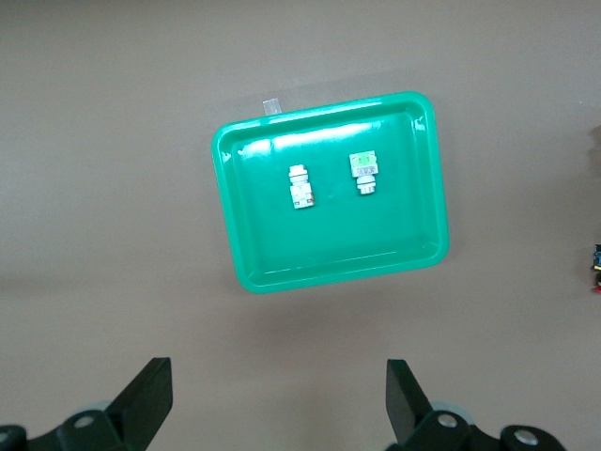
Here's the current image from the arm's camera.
how far left right up down to get on the green tray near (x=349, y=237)
A rough figure will do.
8 cm to the right, then 1 cm up
Robot self-check: advance 89 cm in gripper direction; still short of the green tray? Answer yes or no.
no
